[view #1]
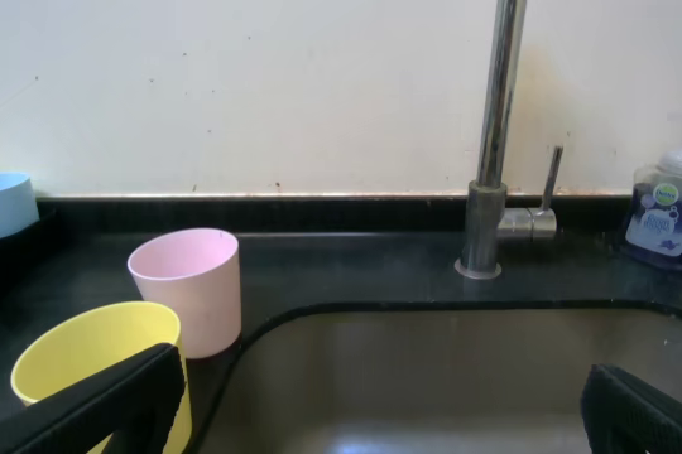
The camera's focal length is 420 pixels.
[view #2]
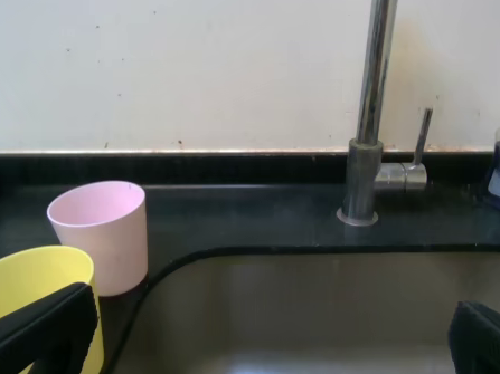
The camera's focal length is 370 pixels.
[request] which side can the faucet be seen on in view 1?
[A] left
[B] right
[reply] B
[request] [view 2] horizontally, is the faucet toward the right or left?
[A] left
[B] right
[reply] B
